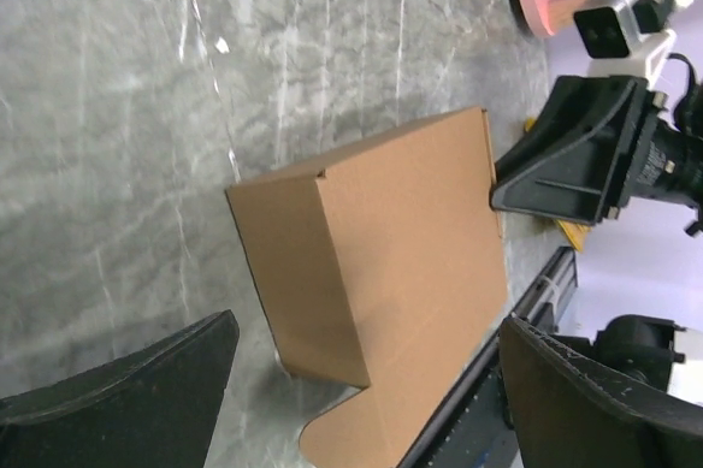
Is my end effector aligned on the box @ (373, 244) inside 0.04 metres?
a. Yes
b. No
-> a
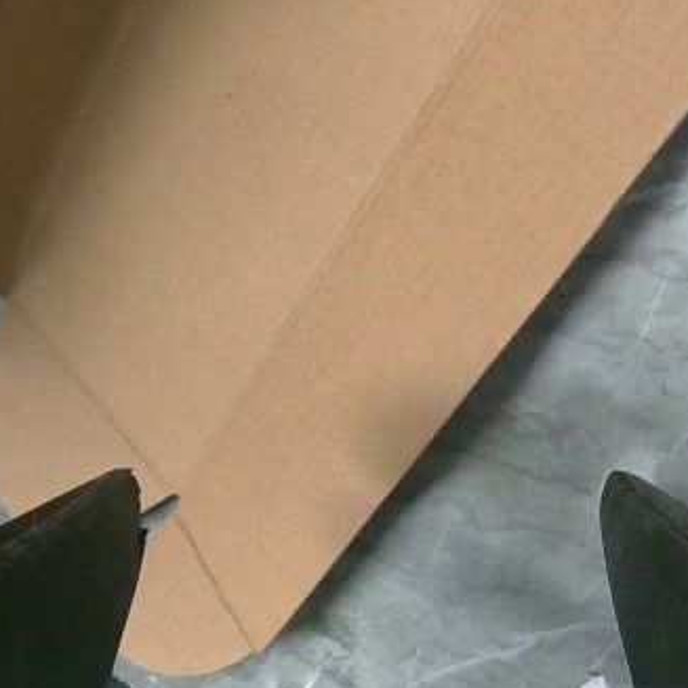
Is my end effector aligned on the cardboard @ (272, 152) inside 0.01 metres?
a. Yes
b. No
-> b
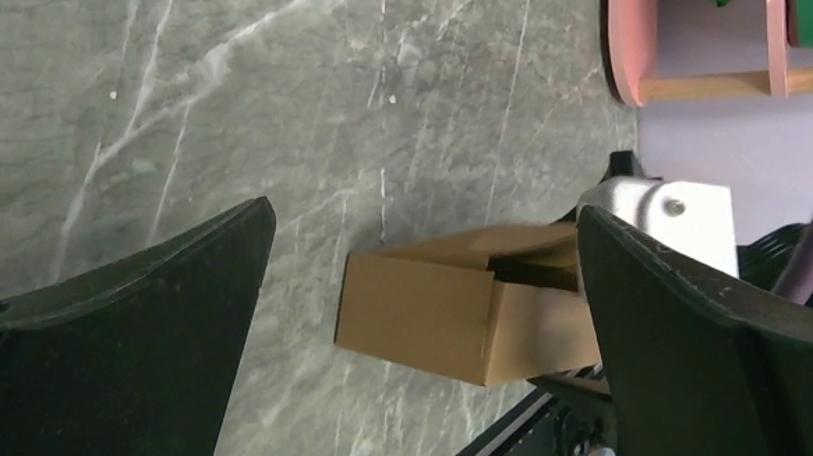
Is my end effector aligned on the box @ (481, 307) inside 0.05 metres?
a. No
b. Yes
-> a
